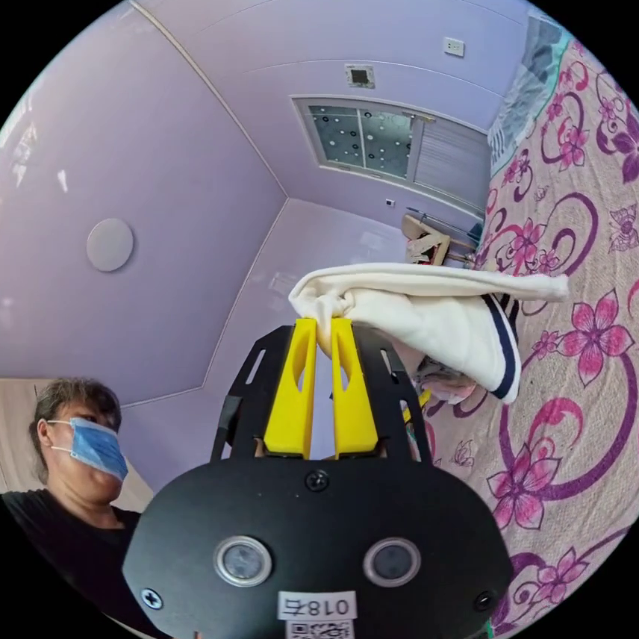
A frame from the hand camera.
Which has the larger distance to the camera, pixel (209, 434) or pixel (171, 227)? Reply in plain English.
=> Pixel (209, 434) is the farther one.
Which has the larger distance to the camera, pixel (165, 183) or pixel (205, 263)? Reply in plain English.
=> Pixel (205, 263) is the farther one.
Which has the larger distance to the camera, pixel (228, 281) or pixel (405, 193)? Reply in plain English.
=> Pixel (228, 281) is the farther one.
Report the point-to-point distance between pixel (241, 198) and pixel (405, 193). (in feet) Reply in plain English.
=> About 5.6 feet, straight-line.
